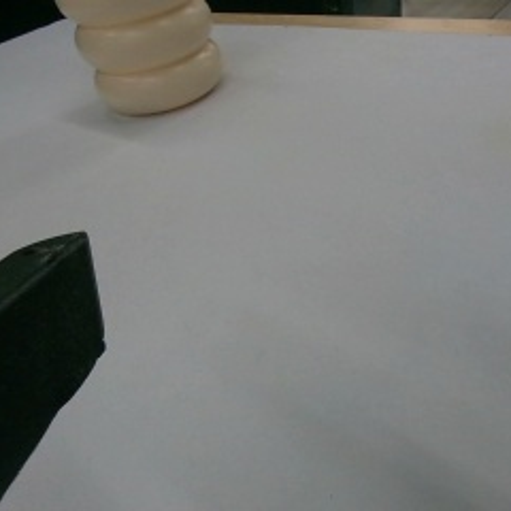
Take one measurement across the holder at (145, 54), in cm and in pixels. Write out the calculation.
Physical size: about 9.7 cm
Opposite edges: (84, 57), (220, 57)
Size in pixels = 220 - 84 = 136 px
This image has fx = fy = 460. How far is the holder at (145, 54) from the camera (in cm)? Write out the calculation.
Distance from the camera = focal length * physical size / size in pixels = 460 * 9.7 / 136 = 32.8 cm
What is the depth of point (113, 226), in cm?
24.8
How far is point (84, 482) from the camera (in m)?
0.142
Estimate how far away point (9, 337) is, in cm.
6.4
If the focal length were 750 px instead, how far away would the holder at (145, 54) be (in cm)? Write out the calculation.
Distance from the camera = focal length * physical size / size in pixels = 750 * 9.7 / 136 = 53.5 cm
